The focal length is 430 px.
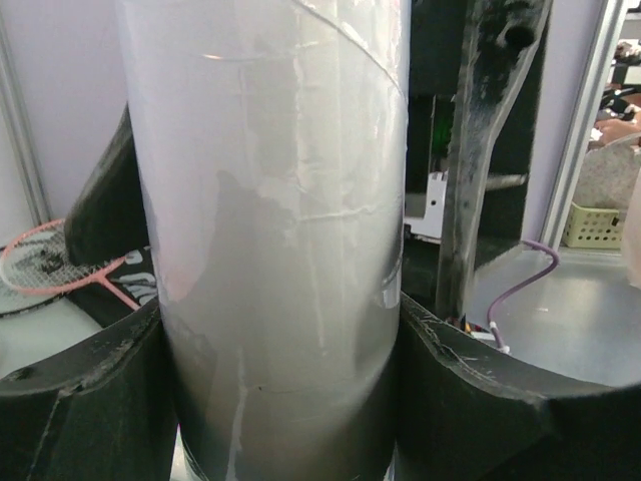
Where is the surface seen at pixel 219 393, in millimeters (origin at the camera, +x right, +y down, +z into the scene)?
(-22, 32, 90)

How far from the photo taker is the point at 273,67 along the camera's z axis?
69mm

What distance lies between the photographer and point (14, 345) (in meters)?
0.522

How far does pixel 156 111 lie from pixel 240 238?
0.091 feet

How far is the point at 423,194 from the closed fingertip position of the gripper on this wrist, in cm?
6.5

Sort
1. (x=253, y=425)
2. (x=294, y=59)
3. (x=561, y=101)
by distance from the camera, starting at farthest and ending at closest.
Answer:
(x=561, y=101) → (x=253, y=425) → (x=294, y=59)

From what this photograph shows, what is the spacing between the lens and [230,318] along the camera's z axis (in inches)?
3.27

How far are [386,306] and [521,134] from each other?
0.082m

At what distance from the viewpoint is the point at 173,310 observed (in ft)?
0.298

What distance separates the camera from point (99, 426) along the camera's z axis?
2.73 inches

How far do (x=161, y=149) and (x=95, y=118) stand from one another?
86.7cm

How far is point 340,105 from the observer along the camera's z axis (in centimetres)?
7.4

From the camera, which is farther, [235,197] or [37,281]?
[37,281]

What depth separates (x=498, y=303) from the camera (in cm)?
63.2

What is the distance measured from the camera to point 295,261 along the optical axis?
0.260 feet

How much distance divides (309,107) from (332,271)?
30 mm

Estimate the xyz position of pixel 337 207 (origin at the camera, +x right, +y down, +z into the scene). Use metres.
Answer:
(0.003, -0.006, 0.079)

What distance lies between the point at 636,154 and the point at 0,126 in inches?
45.63

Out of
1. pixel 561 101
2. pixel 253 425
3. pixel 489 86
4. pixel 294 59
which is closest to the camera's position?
pixel 294 59

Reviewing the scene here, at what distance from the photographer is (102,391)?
0.230 ft

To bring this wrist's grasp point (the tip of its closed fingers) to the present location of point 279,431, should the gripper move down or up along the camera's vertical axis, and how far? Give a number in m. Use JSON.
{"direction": "down", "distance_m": 0.022}

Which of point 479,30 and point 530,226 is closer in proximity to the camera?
point 479,30

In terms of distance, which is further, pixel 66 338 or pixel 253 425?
pixel 66 338

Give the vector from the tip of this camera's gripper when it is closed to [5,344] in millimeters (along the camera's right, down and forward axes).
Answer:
(-391, 114, 373)

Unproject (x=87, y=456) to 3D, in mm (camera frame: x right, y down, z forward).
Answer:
(-37, 34, 65)

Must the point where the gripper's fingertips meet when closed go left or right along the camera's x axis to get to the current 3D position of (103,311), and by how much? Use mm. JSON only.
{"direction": "left", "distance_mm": 291}
